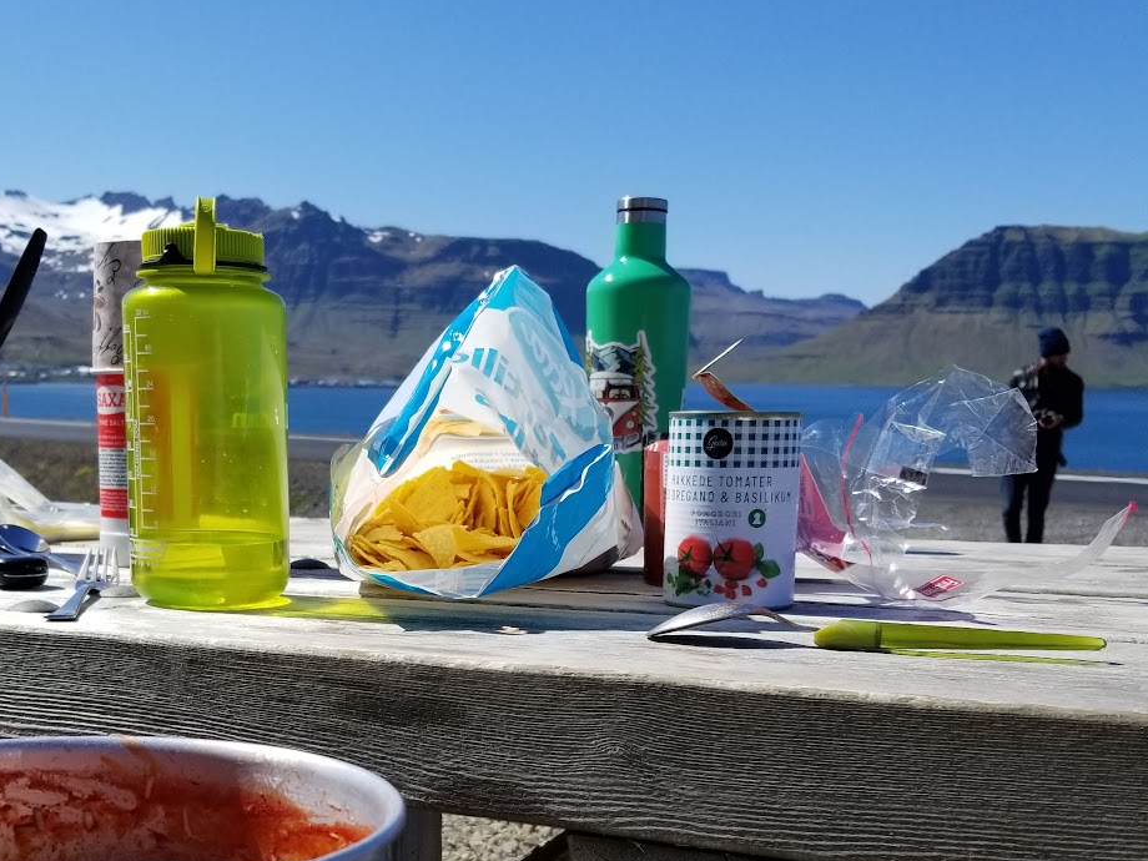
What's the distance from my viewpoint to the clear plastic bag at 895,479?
1.28 meters
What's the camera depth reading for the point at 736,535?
1.12 meters
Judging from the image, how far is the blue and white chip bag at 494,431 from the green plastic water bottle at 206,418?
0.18 meters
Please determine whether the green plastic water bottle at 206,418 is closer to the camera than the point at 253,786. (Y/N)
N
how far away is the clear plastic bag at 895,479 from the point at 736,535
0.21 meters
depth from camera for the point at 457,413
1.21 meters
